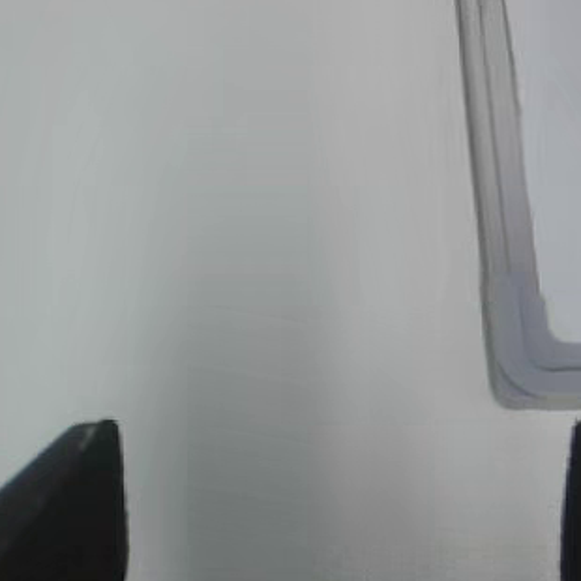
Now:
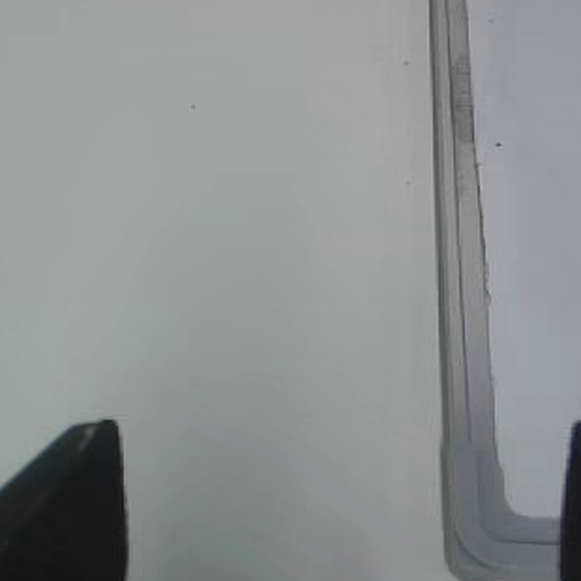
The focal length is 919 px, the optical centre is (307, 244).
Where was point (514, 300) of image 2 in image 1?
[548, 121]
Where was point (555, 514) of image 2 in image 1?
out of view
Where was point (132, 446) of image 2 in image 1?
[165, 303]
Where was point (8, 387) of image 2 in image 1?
[33, 253]
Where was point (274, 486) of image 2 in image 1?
[312, 331]
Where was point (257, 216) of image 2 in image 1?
[269, 53]
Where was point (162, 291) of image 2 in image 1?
[177, 142]
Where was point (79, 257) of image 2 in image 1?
[88, 113]
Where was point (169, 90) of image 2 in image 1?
out of view
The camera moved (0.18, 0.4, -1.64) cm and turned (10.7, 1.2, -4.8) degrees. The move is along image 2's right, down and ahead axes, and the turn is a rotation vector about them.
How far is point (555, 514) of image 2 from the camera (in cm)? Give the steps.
Same point in image 1: out of view, so can't triangulate
Depth ≈ 33.6 cm
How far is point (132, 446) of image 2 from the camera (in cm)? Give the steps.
Same point in image 1: (165, 303)
Lens distortion: small
With the camera's turn undone = (165, 303) rotated by (-10.7, -1.2, 4.8) degrees = (129, 466)
Shift in y = 466 − 446 = 20 px
Pixels from centre = 466 − 244 = 222 px
Depth = (focal length × move down − pixels from centre × move ahead) ÷ shift = (919 × 0.4 − 222 × (-1.64)) ÷ 20 = (367.6 − (-364.08)) ÷ 20 = 731.68 ÷ 20 = 36.6 cm
